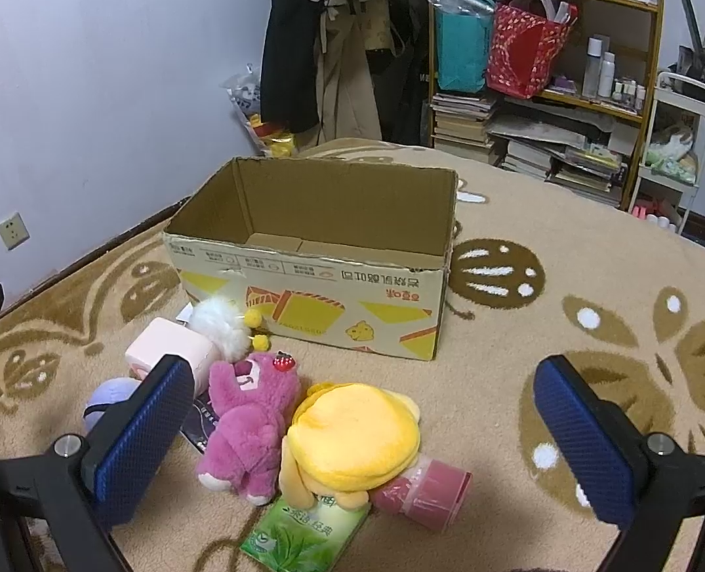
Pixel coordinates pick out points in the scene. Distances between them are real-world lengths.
Find the distance between the spot at pixel <437, 134> and the spot at pixel <284, 119>.
~49.6 cm
Looking at this photo, what's the depth of the spot at pixel <284, 119>?
~120.5 cm
how far is it the spot at pixel <202, 548> to the spot at pixel <646, 445>
~28.1 cm
The spot at pixel <575, 5> closer than the spot at pixel <202, 548>? Reply YES or NO.
NO
How far into the scene is the spot at pixel <437, 134>, counting from the camera?
~122.2 cm
